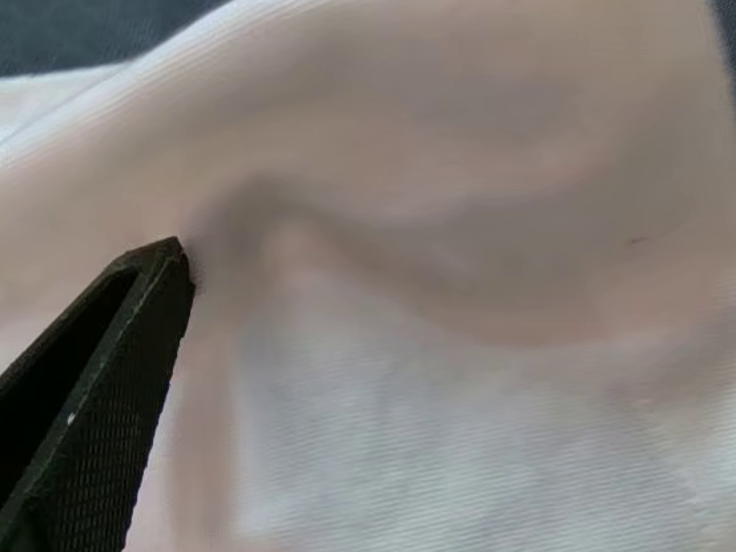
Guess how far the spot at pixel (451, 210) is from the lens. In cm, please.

The depth is 11.0 cm.

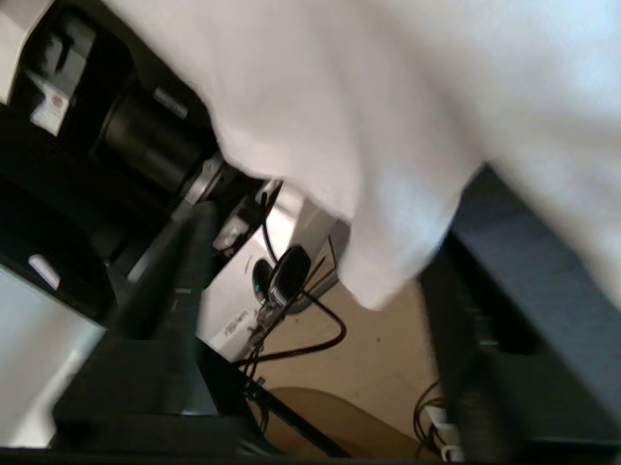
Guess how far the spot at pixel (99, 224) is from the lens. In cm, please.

The depth is 28.5 cm.

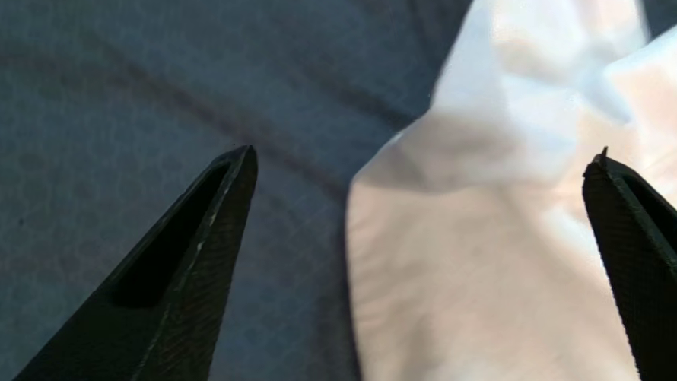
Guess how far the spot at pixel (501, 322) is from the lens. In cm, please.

The depth is 16.9 cm.

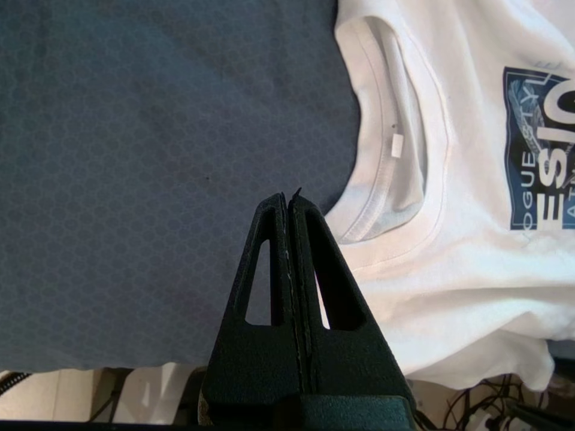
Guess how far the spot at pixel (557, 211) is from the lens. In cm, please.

The depth is 37.1 cm.

